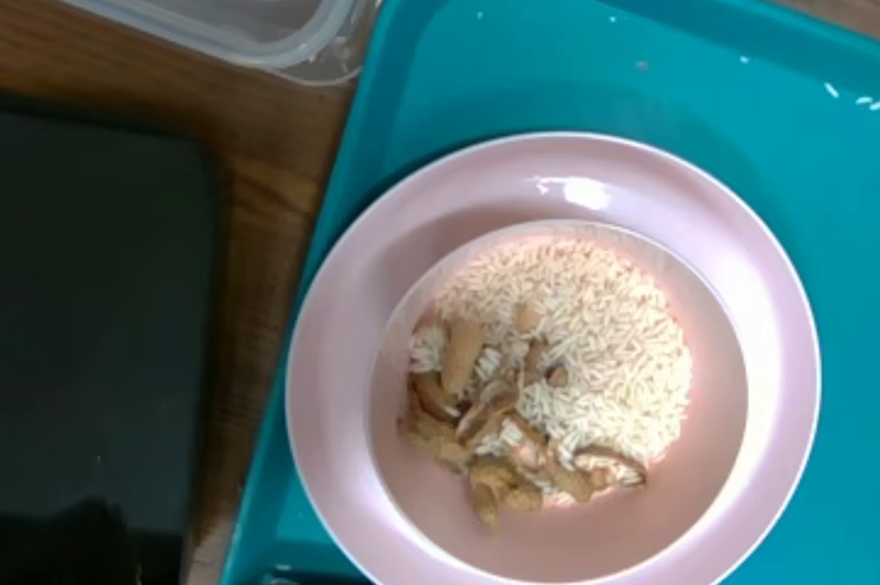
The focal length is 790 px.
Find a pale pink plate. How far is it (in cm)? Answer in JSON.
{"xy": [542, 176], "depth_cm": 26.7}
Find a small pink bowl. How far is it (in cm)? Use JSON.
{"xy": [564, 544], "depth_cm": 27.2}
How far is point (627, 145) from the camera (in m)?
0.262
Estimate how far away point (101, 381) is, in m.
0.285
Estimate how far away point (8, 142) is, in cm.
26.8
